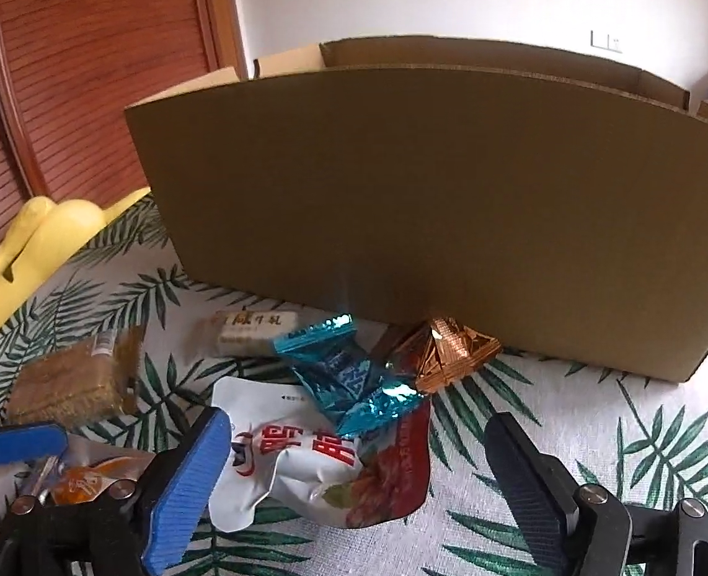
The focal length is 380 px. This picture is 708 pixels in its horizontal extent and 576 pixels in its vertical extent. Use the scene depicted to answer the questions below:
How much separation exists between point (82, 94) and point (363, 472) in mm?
957

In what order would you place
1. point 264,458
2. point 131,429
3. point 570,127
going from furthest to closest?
point 131,429, point 264,458, point 570,127

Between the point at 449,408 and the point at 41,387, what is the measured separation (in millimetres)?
207

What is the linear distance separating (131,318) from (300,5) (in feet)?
6.754

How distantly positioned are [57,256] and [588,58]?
75.0 cm

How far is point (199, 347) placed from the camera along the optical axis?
191 mm

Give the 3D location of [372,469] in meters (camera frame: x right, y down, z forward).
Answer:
(0.006, 0.061, 0.119)

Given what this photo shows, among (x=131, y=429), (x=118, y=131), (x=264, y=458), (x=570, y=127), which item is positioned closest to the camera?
(x=570, y=127)

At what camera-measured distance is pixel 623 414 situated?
0.131 metres

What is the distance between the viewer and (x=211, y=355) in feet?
0.611

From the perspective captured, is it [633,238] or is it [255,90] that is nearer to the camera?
[633,238]

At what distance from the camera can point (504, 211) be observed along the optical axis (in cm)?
12.4

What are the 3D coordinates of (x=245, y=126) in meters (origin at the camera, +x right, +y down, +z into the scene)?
(-0.044, -0.066, 0.141)

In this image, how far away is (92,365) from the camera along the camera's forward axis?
0.514ft

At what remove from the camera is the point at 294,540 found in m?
0.112

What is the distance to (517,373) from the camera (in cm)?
15.8

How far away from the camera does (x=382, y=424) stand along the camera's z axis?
5.19 inches

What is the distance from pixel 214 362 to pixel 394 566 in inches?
5.06

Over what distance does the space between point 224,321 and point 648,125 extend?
0.641ft

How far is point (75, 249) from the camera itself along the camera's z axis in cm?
51.7

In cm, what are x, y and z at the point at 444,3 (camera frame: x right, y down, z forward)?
(42.8, -137.4, 142.5)
